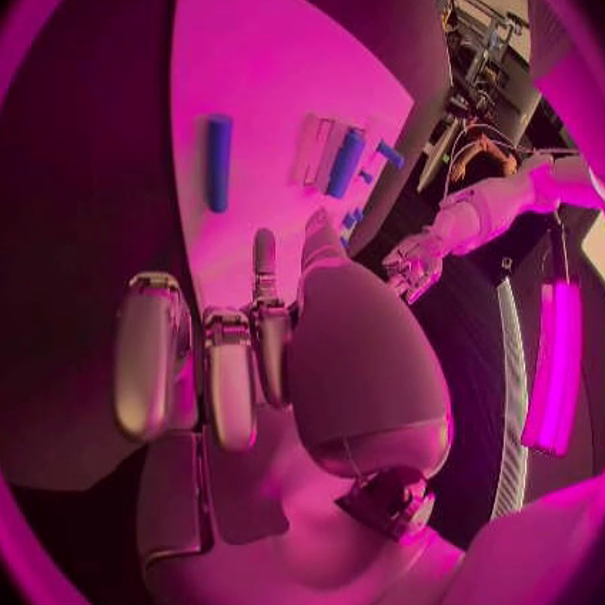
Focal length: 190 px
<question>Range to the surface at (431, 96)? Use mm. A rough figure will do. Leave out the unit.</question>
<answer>288</answer>
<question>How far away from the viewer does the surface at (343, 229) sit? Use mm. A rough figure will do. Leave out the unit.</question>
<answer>350</answer>
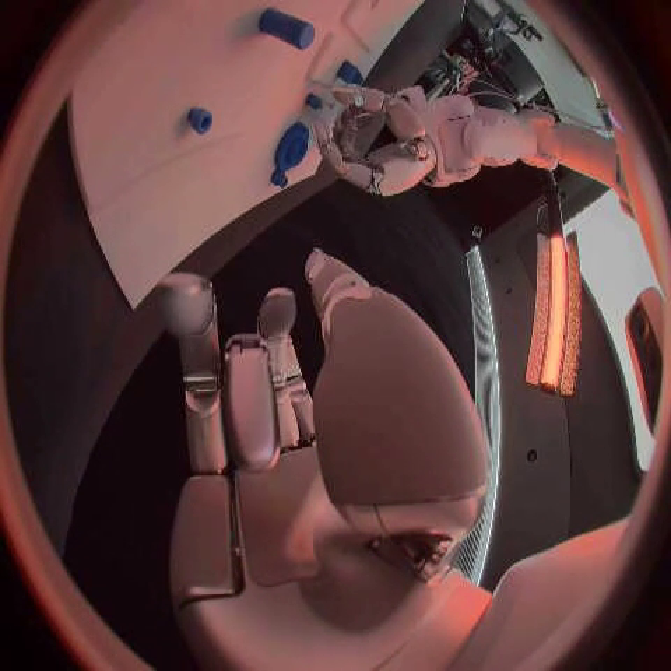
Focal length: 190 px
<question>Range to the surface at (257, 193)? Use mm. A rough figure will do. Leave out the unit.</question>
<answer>232</answer>
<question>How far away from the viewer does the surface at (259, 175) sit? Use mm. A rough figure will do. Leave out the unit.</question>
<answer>204</answer>
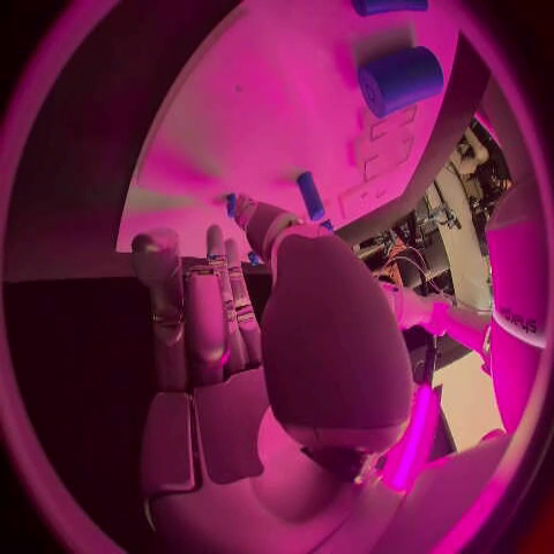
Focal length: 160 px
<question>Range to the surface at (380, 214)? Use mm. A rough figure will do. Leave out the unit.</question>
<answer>378</answer>
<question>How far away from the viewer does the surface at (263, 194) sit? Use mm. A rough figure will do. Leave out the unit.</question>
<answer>156</answer>
